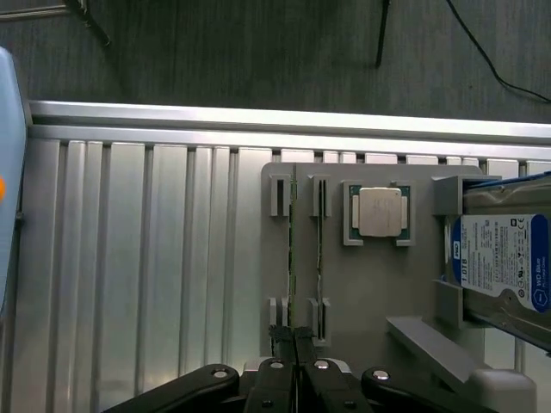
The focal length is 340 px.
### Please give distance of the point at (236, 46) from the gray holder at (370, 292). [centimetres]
108.9 cm

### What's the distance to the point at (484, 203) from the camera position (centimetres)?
25.2 cm

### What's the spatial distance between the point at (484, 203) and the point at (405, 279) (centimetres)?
9.8 cm

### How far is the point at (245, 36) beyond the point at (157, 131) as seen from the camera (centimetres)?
85.0 cm

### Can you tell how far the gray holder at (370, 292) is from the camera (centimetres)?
30.9 cm

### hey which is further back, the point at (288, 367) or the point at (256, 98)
the point at (256, 98)

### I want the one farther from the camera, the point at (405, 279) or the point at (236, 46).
the point at (236, 46)

